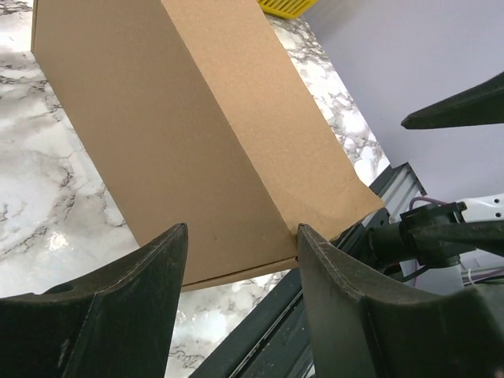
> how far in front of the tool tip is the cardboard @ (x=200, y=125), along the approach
5.1cm more.
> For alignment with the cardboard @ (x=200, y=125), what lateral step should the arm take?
About 2.2cm to the left.
